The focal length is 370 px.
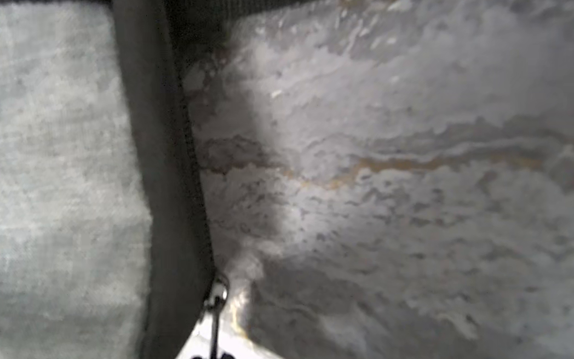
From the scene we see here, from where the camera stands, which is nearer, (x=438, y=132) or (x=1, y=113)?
(x=1, y=113)

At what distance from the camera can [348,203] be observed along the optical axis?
0.092 m

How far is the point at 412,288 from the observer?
92 mm

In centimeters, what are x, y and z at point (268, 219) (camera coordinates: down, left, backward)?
(1.0, 0.6, -9.7)

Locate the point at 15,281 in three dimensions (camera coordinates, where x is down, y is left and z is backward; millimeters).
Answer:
(23, 64, -77)

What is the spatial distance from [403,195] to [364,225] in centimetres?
1.1

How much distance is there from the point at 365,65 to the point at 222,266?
0.200 ft

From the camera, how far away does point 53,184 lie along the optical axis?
0.232ft

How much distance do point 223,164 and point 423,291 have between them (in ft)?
0.181

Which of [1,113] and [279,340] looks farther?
[279,340]

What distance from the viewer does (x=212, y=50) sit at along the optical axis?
0.090m

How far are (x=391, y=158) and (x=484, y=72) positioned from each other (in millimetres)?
23

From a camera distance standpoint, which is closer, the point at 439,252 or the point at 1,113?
the point at 1,113

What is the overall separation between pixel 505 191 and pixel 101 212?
0.086m

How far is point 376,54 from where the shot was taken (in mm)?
85

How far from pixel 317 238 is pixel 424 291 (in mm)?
26

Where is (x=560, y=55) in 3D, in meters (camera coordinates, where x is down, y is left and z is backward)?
(-0.021, -0.049, -0.078)

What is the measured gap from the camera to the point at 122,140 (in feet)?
0.235

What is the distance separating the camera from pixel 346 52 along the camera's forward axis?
85 mm

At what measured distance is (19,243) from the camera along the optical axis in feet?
0.244

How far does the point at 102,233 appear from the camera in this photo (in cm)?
8.0
